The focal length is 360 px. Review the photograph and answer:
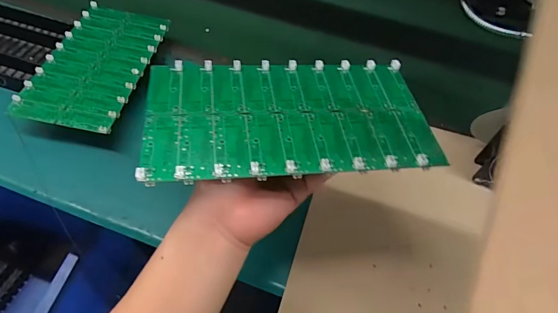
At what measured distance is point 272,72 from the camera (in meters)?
0.358

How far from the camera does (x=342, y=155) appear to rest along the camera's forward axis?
0.977ft

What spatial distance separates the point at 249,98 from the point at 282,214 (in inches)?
4.25

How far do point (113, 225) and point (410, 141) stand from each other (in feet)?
1.167

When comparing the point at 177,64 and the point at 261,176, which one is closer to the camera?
the point at 261,176

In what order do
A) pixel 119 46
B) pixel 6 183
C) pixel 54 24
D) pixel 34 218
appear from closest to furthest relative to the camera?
pixel 6 183 < pixel 119 46 < pixel 54 24 < pixel 34 218

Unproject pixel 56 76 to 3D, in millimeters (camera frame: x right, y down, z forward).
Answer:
(-310, -112, 503)

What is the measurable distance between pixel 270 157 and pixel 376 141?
0.312ft

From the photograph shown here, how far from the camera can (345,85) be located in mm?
357

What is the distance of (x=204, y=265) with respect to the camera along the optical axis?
287 millimetres

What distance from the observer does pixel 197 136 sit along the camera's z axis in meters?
0.295

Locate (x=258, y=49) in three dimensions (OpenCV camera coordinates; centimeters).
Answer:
(-3.8, -20.1, 67.7)

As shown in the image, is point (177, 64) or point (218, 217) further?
point (177, 64)

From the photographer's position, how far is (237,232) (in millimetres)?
289

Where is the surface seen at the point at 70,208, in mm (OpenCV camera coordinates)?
(-255, 64, 443)

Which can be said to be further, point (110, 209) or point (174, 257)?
point (110, 209)

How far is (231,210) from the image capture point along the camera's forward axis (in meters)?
0.281

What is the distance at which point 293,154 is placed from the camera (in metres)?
0.292

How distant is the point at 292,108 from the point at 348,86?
2.66 inches

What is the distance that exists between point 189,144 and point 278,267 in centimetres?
19.9

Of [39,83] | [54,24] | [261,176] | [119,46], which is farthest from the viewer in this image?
[54,24]

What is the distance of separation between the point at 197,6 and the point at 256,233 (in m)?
0.511

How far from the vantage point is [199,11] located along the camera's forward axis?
66.3 cm
